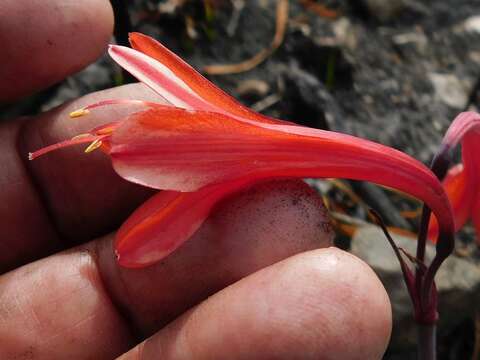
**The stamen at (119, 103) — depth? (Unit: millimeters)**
176 mm.

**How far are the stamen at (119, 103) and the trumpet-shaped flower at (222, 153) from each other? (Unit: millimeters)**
20 mm.

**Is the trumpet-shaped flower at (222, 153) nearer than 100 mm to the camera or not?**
No.

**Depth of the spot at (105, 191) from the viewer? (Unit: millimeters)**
207 mm.

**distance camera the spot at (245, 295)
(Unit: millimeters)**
171 mm.

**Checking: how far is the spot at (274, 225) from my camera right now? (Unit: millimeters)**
182 mm.

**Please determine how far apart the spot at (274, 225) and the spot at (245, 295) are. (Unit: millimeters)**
16 mm.

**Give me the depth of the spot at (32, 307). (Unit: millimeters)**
194 mm.

